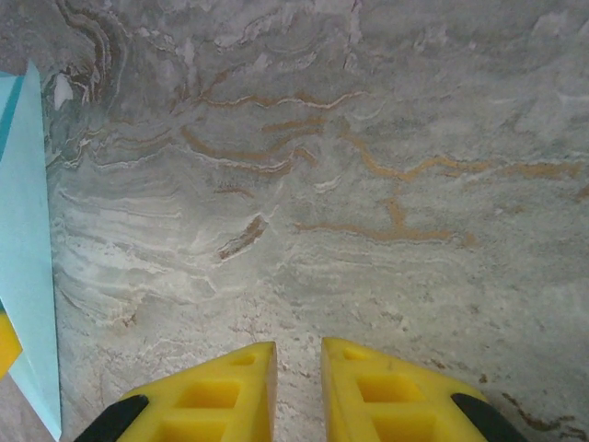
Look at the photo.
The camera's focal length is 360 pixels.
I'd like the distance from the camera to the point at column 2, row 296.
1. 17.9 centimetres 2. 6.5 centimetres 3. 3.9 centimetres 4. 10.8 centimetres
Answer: 1. 17.9 centimetres
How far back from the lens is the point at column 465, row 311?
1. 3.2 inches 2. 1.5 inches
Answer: 1. 3.2 inches
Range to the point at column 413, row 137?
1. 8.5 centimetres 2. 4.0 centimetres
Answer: 1. 8.5 centimetres
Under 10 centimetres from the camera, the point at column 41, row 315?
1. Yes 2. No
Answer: 2. No
